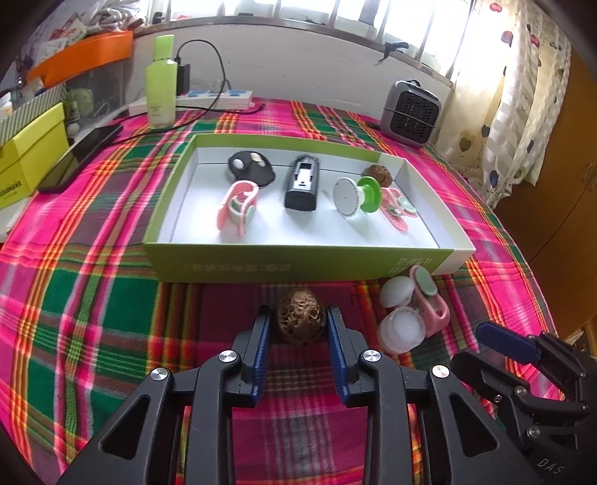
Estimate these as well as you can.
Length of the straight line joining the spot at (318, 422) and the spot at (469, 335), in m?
0.139 metres.
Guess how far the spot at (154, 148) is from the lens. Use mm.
226 millimetres.
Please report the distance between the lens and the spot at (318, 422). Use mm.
94 millimetres.
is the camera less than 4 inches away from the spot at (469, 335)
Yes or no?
No.
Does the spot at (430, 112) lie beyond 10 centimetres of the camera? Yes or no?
Yes.
